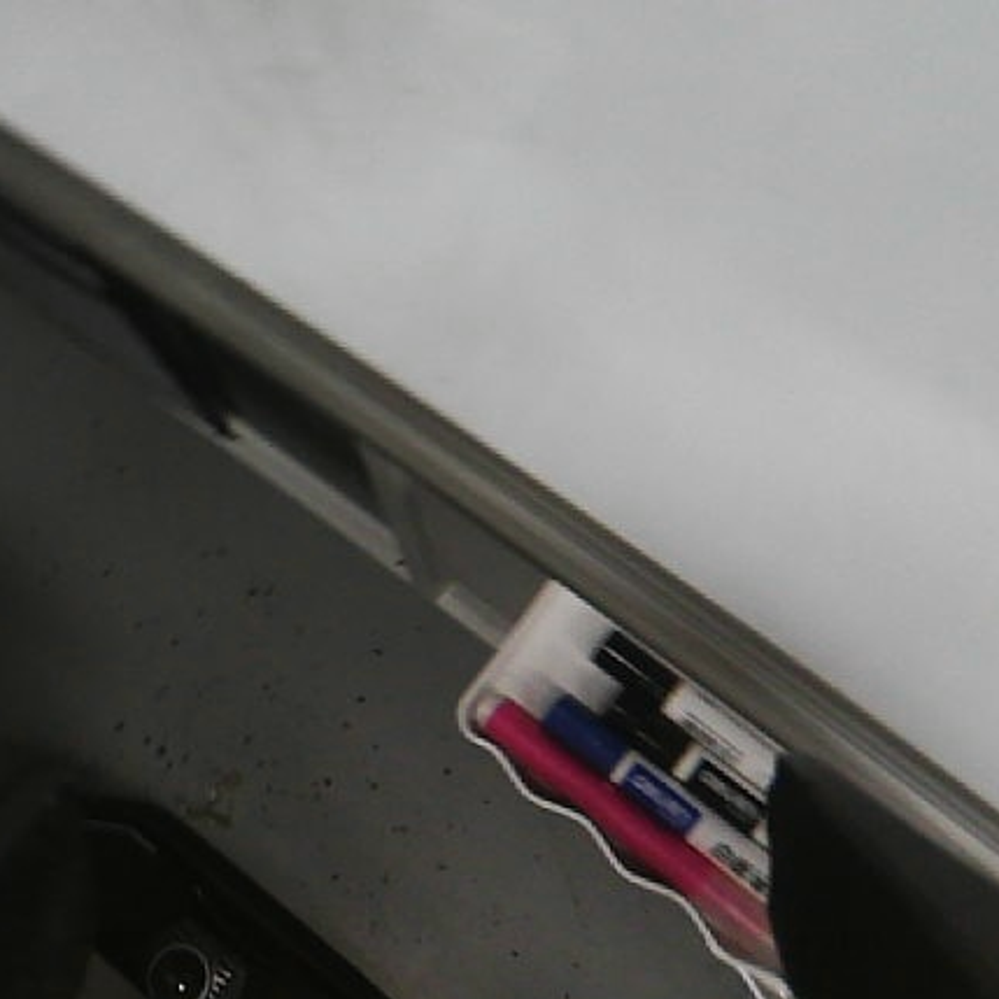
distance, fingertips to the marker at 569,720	30.9 centimetres.
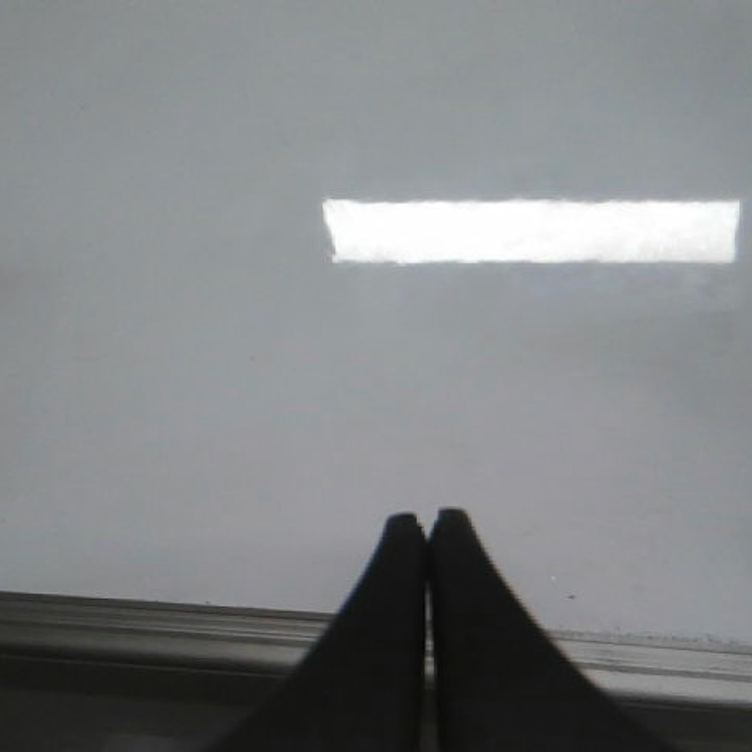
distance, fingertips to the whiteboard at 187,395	20.4 centimetres.
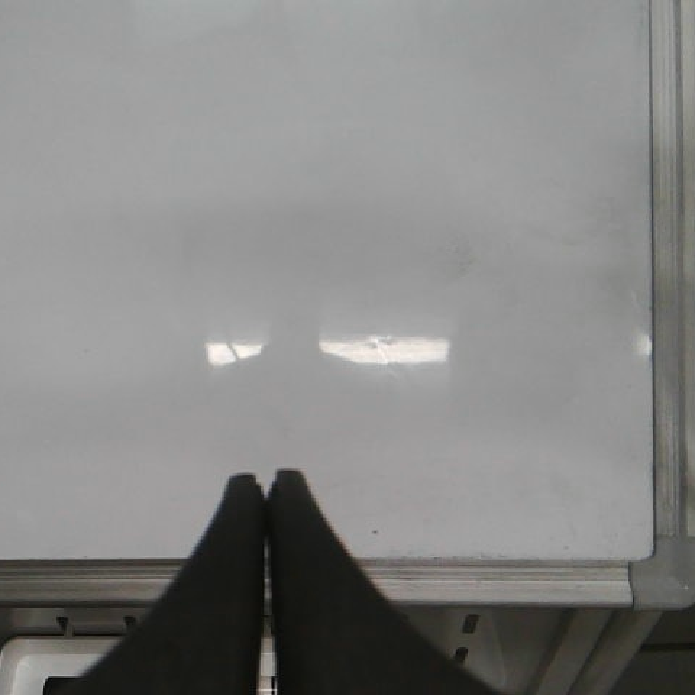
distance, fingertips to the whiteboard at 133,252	20.5 centimetres.
